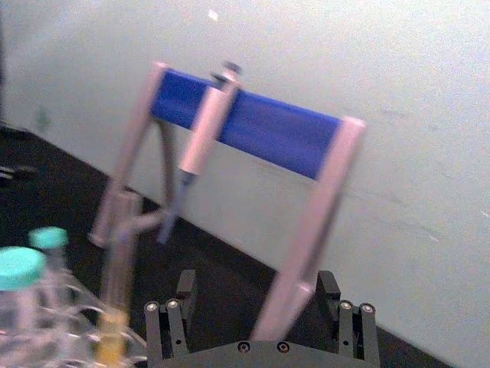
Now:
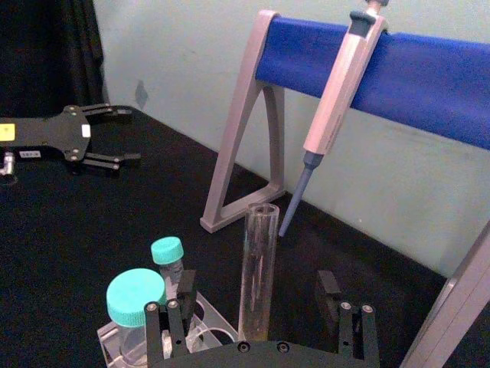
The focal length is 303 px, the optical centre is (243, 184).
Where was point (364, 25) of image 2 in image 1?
[221, 83]
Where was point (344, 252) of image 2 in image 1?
[220, 265]
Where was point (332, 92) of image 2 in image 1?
[201, 126]
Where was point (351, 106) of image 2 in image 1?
[219, 140]
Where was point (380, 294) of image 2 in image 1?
[244, 296]
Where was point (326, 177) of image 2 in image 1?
[210, 204]
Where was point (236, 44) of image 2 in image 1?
[140, 85]
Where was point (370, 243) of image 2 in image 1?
[243, 259]
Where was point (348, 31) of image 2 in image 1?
[215, 86]
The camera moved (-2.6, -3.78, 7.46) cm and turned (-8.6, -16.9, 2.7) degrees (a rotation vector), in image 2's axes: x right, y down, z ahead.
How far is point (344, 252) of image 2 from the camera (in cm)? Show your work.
Match in image 1: (220, 265)
Lens distortion: small
With the camera's turn undone = (220, 265) rotated by (8.6, 16.9, -2.7) degrees = (313, 218)
Parallax in y = 218 − 252 = -34 px
Pixels from centre = 218 − 184 = 34 px
Depth = (focal length × move down − pixels from centre × move ahead) ÷ parallax = (303 × (-3.78) − 34 × 7.46) ÷ (-34) = (-1145.34 − 253.64) ÷ (-34) = -1398.98 ÷ (-34) = 41.1 cm
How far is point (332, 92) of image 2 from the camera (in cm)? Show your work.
Match in image 1: (201, 126)
Lens distortion: small
With the camera's turn undone = (201, 126) rotated by (8.6, 16.9, -2.7) degrees = (287, 77)
Parallax in x = 287 − 332 = -45 px
Pixels from centre = 287 − 243 = 44 px
Depth = (focal length × move right − pixels from centre × move ahead) ÷ parallax = (303 × (-2.6) − 44 × 7.46) ÷ (-45) = (-787.8 − 328.24) ÷ (-45) = -1116.04 ÷ (-45) = 24.8 cm
